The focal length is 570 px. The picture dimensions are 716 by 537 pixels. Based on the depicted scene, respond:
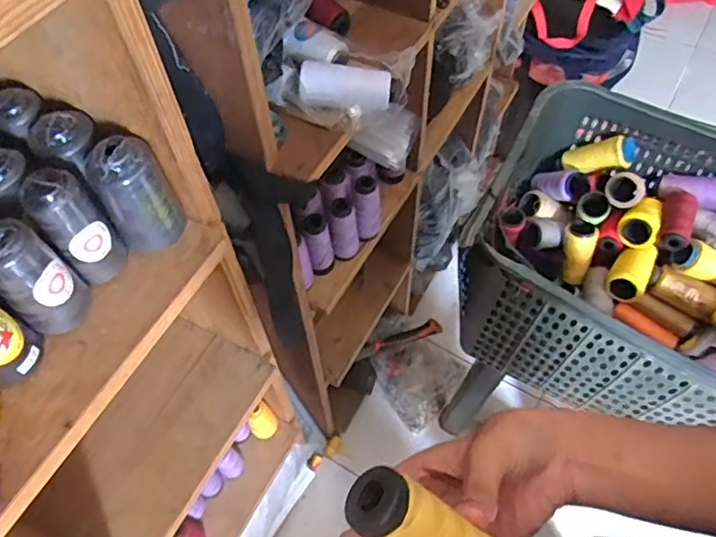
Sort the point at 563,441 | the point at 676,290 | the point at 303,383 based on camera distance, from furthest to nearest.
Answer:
1. the point at 303,383
2. the point at 676,290
3. the point at 563,441

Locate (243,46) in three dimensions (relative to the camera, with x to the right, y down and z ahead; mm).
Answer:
(-96, -186, 476)

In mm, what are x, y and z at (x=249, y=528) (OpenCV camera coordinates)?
(-208, 498, 1087)

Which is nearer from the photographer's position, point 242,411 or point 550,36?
point 242,411

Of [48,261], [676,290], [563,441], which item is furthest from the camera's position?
[676,290]

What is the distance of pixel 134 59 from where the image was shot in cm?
38.8

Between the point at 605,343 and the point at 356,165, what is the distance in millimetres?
435

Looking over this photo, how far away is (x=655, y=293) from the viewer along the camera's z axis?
34.91 inches

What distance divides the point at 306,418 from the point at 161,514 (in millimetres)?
529

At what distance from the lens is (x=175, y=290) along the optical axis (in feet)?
1.659

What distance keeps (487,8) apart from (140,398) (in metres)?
0.857

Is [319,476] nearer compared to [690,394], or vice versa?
[690,394]

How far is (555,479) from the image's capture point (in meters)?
0.339

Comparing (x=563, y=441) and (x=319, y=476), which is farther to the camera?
(x=319, y=476)

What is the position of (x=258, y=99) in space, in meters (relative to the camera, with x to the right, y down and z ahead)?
(-0.093, -0.157, 0.528)

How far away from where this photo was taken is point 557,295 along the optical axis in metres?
0.733

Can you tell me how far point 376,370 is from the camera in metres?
1.423

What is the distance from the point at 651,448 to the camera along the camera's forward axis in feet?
1.151

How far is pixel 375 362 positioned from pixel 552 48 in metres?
0.903

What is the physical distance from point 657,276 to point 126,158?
787 mm

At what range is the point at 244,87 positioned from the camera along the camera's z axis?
1.687 feet

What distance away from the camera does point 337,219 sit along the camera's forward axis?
83.5 centimetres
